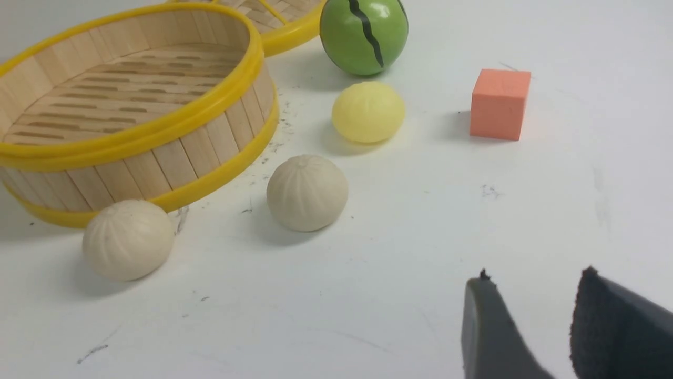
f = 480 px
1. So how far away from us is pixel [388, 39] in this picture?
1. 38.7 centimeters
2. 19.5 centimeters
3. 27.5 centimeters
1. 38.7 centimeters
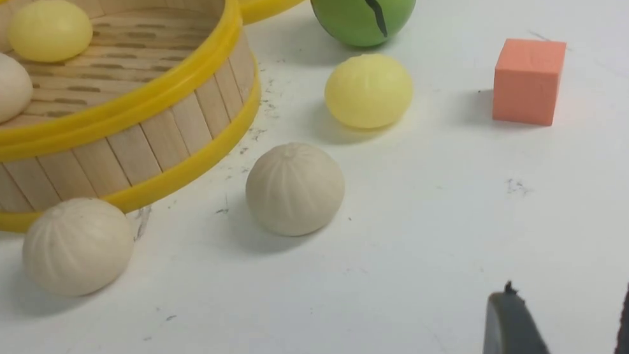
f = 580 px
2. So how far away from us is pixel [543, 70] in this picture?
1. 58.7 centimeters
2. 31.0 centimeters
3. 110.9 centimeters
2. 31.0 centimeters
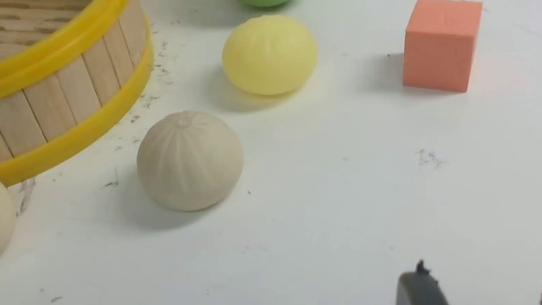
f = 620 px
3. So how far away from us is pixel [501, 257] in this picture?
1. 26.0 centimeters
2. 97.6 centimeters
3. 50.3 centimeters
1. 26.0 centimeters
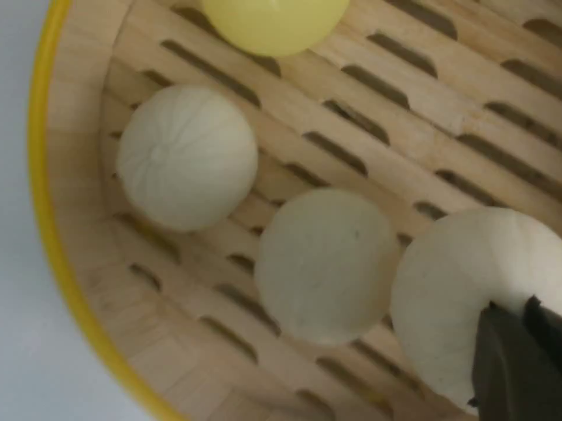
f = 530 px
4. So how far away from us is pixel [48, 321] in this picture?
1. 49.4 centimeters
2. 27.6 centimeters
2. 27.6 centimeters
